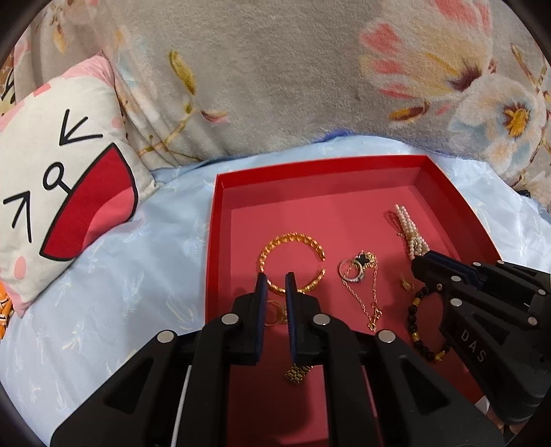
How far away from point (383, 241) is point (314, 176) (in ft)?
0.312

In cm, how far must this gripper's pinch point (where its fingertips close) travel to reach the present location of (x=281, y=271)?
4.7

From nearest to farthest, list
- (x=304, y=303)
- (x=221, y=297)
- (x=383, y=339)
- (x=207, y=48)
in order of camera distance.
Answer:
(x=383, y=339) → (x=304, y=303) → (x=221, y=297) → (x=207, y=48)

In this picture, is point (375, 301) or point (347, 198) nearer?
point (375, 301)

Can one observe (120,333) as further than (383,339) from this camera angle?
Yes

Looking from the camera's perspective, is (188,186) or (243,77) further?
(188,186)

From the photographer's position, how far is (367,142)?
242mm

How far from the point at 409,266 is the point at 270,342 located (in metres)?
0.139

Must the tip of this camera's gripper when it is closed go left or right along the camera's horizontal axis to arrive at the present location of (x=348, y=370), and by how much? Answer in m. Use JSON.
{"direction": "right", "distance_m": 0.023}

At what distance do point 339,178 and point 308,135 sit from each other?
9.7 centimetres

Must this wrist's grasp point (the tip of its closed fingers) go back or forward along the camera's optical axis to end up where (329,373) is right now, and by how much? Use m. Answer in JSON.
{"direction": "back", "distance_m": 0.078}

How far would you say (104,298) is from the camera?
0.167 metres

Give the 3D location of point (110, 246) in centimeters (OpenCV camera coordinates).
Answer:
(-20.7, 2.8, 20.5)

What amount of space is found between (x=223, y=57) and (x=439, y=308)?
345 millimetres

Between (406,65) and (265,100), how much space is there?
18.0cm

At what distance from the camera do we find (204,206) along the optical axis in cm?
23.3

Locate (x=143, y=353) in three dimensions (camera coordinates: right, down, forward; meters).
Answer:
(-0.047, 0.046, 0.053)

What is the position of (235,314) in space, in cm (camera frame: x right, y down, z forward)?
(-1.7, 3.8, 8.1)

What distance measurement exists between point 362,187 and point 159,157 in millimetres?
344

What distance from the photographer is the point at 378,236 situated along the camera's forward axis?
0.191 m

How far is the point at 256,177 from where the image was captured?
202mm

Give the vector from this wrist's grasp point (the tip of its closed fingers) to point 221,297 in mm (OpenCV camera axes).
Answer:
(-38, 18, 10)

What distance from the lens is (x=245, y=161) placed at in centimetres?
28.6

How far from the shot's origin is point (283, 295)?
162 millimetres

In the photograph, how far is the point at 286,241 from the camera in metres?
0.195

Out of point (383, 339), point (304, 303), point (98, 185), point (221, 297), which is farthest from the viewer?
point (98, 185)

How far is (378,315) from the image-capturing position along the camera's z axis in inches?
5.63
